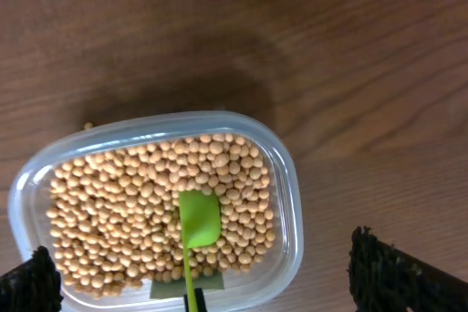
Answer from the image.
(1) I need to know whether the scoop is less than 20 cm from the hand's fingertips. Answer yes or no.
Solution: yes
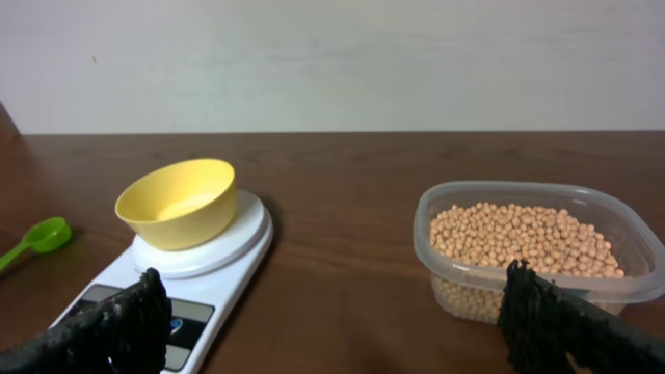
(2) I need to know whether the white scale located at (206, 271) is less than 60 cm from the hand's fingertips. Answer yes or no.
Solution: yes
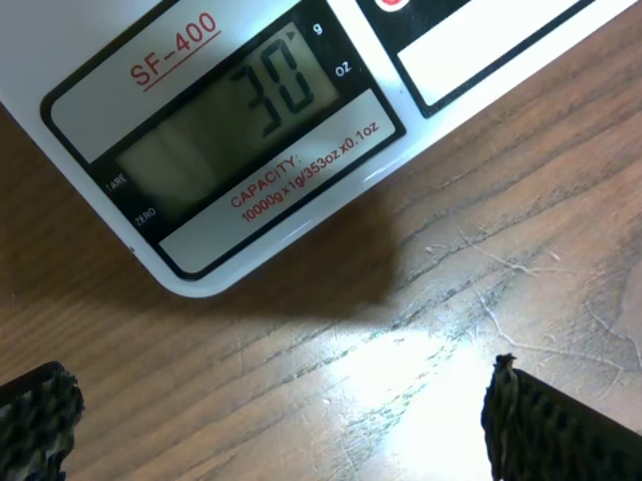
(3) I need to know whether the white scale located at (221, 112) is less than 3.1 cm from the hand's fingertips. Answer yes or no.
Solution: no
